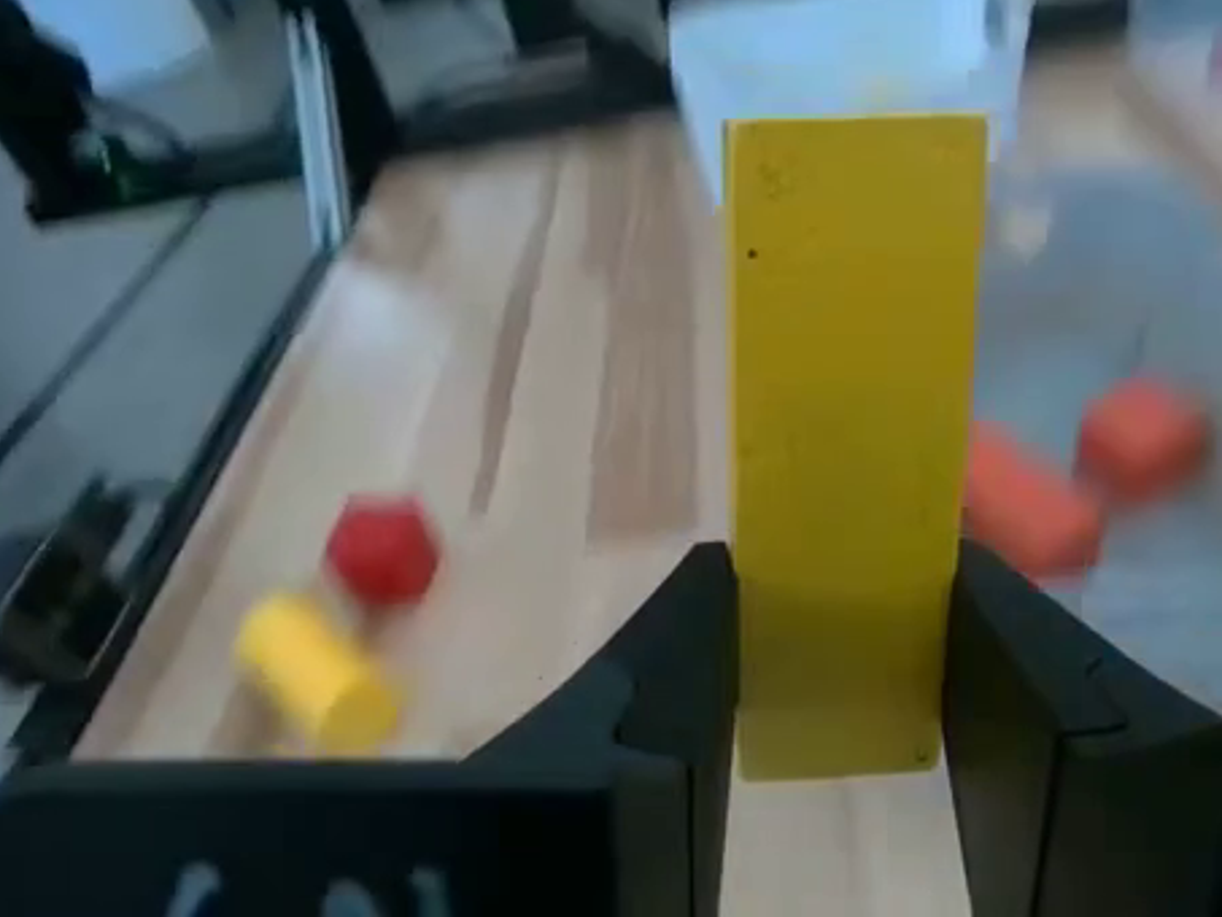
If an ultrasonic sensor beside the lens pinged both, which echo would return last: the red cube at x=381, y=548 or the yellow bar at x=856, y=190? the red cube
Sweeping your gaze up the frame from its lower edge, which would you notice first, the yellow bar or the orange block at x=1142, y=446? the orange block
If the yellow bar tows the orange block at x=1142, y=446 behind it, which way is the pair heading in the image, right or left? left
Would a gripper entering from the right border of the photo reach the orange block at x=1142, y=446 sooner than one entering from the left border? yes
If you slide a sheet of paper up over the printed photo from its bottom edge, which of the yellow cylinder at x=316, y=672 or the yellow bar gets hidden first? the yellow cylinder
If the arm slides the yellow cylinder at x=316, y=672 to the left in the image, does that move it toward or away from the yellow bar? away from
